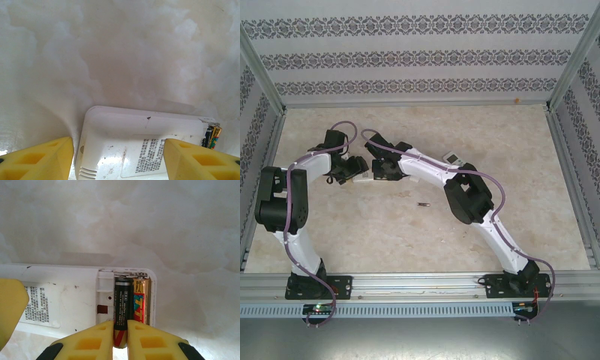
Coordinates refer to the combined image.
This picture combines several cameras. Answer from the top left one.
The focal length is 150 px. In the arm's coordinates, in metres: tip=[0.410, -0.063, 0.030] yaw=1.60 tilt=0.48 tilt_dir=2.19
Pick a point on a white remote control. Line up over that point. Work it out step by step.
White remote control: pixel (124, 131)
Going straight down, the gripper lands at: (118, 145)
Gap right in the image ≈ 0.002 m
Gap up in the image ≈ 0.011 m
Image right, in the arm's axes = (cos(yaw), sin(yaw)) = (cos(1.60), sin(1.60)) = (-0.029, 1.000)
Image up, in the arm's axes = (-sin(yaw), cos(yaw)) = (-1.000, -0.029)
Move = gap right × image right + gap up × image up = 0.002 × (-0.029, 1.000) + 0.011 × (-1.000, -0.029) = (-0.011, 0.002) m
New position = tip + move = (0.410, -0.063) + (-0.011, 0.002) = (0.399, -0.061) m
Length of the move = √((-0.011)² + 0.002²) = 0.011 m
Already lined up (within 0.02 m)? 0.011 < 0.02, so yes
